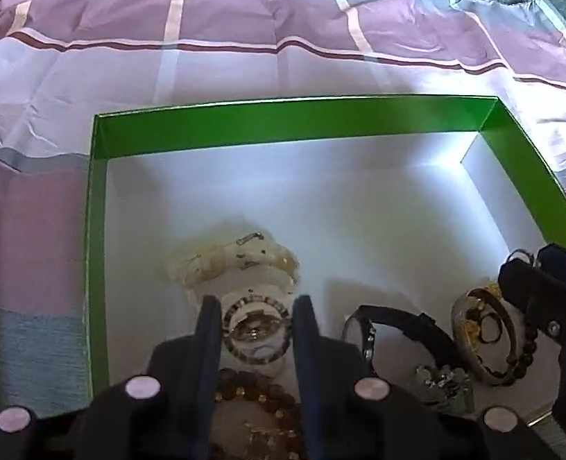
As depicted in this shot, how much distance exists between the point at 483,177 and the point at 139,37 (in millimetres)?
348

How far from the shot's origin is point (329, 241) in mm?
276

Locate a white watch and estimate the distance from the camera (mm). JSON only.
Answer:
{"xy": [233, 261], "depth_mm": 235}

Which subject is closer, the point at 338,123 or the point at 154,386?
the point at 154,386

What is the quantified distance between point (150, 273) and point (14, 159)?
0.15 metres

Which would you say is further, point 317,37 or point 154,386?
point 317,37

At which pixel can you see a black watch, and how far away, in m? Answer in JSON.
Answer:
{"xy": [406, 325], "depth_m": 0.235}

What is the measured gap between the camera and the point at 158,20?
40.4 cm

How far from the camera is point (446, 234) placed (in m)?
0.29

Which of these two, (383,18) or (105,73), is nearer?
(105,73)

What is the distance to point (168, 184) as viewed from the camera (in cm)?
27.3

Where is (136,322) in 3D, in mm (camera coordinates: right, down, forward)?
(-82, 53, 227)

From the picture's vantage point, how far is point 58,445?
6.7 centimetres

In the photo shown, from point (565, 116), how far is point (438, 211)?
27.3 cm

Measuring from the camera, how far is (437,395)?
8.40 inches

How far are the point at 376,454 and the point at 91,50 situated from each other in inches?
16.43

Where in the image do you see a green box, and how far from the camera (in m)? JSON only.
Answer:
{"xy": [289, 123], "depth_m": 0.255}

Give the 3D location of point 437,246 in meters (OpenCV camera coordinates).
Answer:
(0.108, 0.013, 0.285)

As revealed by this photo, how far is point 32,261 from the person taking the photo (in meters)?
0.23

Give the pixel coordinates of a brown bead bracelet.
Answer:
(254,441)

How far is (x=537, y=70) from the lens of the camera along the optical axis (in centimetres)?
46.4
